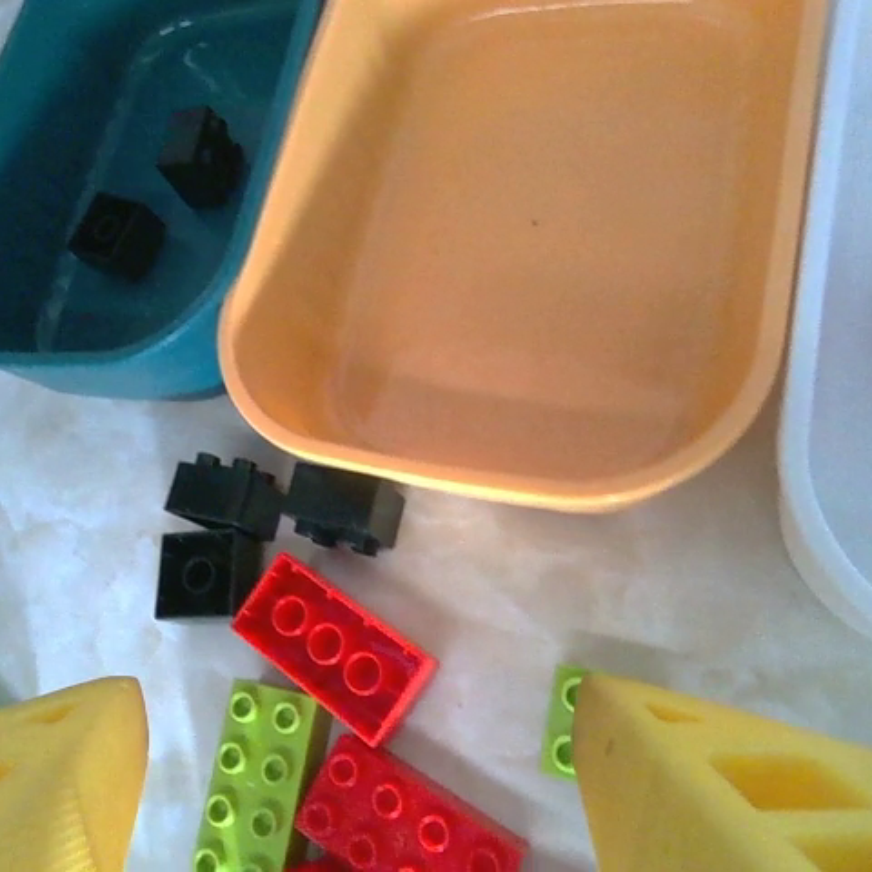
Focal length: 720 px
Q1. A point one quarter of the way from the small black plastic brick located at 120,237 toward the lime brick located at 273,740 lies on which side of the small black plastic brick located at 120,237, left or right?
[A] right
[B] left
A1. A

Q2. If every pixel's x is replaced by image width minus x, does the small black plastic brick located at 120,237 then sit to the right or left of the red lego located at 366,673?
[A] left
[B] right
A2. B

